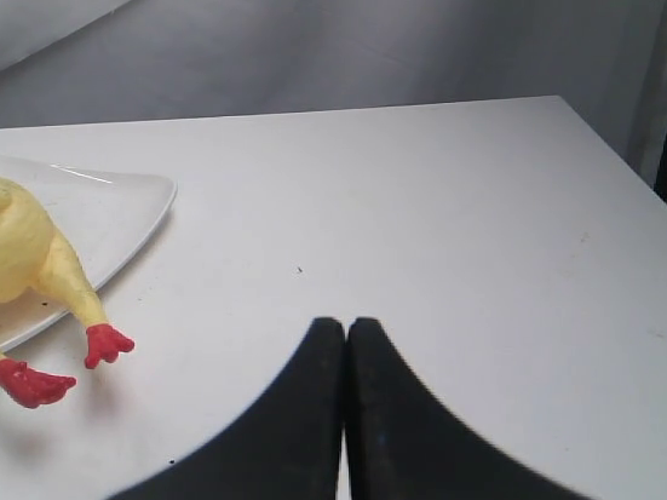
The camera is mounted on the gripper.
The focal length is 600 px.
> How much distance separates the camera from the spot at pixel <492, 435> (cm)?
31.9 cm
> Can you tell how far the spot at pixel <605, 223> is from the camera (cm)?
47.4 cm
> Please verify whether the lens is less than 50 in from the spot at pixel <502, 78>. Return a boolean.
True
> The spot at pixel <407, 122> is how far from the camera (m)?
0.642 m
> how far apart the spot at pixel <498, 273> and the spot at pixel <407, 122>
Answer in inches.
10.5 in
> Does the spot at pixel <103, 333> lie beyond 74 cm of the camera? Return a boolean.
False
